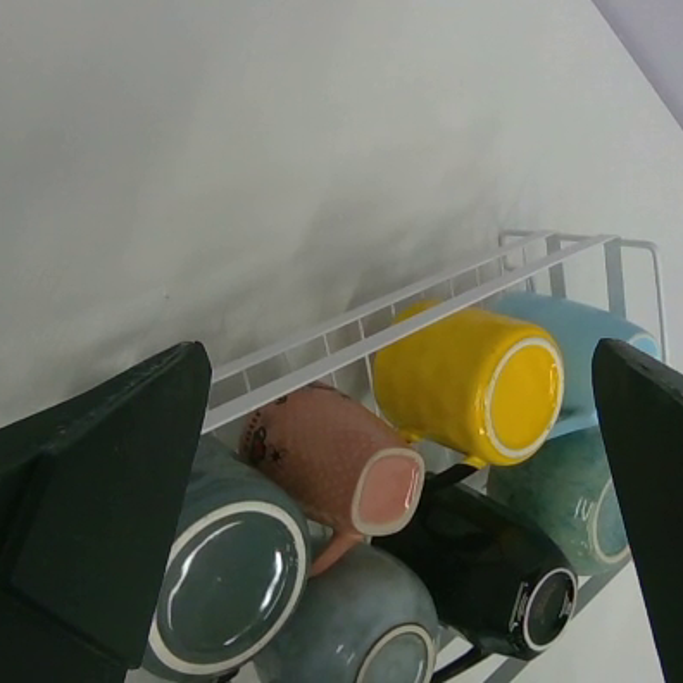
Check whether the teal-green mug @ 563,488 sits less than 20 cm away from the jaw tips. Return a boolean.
false
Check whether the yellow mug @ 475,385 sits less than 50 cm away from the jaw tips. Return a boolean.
true
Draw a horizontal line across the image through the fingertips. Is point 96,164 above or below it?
above
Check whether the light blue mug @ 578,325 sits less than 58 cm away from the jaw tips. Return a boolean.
true
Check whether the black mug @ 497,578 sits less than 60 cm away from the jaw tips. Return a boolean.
true
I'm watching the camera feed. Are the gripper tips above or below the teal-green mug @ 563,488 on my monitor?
above
